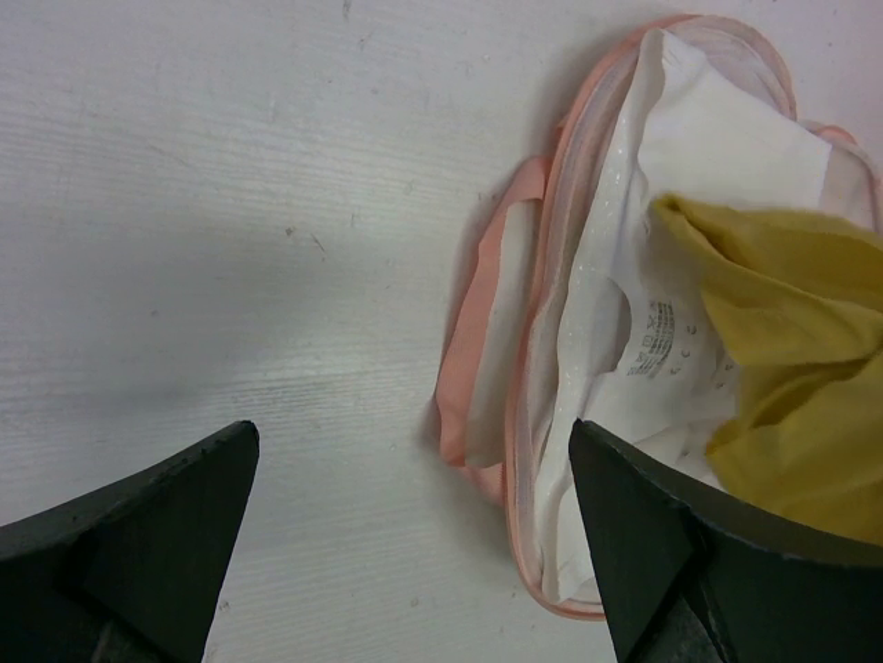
Input: What lateral offset do the fingertips have to make up to be aligned with the fabric near (792, 293)? [inches] Round it. Reply in plain English.
Output: Roughly 6 in to the right.
Input: Is the gripper currently to the right of the bag near (498, 459), so that it must move left?
Output: No.
Input: Forward gap along the gripper's axis between gripper tips and the fabric near (792, 293)? [inches] Round it. Reply in plain English.
Output: Something like 3 in.
Input: How far past the fingertips, in the pointing direction, is the bag near (498, 459)? [inches] Round it. Reply in plain English.
Output: Roughly 2 in.
